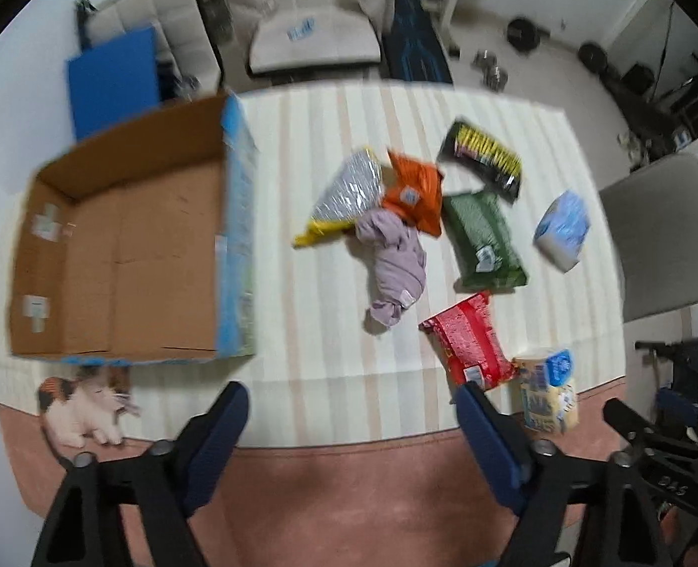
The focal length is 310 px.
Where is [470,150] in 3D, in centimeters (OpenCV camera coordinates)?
(14.9, -16.6, 33.4)

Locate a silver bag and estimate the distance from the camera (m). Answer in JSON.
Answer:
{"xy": [346, 196], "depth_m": 0.324}

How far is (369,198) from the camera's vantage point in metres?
0.32

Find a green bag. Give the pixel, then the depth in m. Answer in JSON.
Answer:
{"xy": [484, 236], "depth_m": 0.307}

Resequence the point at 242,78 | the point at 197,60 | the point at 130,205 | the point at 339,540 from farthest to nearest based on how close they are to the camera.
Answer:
the point at 242,78, the point at 197,60, the point at 130,205, the point at 339,540

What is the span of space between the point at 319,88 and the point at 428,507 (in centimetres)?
56.7

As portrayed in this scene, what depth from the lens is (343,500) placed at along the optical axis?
0.28m

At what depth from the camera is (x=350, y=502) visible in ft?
0.92

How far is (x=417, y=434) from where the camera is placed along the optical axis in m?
0.30

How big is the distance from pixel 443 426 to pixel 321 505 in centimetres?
16.6

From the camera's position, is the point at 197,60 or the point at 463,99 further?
the point at 197,60

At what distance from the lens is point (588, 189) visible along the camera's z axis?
36.1 cm

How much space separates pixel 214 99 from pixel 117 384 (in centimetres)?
35.1

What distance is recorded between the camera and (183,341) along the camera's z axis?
29.7 cm

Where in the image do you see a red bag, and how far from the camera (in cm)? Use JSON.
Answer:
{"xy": [469, 341], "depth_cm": 29.2}

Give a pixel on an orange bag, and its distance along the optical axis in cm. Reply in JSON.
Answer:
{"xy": [414, 193], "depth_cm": 30.8}

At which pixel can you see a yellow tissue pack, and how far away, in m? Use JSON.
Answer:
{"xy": [546, 386], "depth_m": 0.254}

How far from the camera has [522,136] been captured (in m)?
0.37

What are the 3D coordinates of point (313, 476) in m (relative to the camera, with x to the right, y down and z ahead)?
(-0.040, 0.211, 0.286)

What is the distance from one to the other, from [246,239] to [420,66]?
4.274 feet

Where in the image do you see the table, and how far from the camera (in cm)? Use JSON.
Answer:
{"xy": [349, 485], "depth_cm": 28.6}

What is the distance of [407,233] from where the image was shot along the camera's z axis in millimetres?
313

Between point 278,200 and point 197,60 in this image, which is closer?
point 278,200
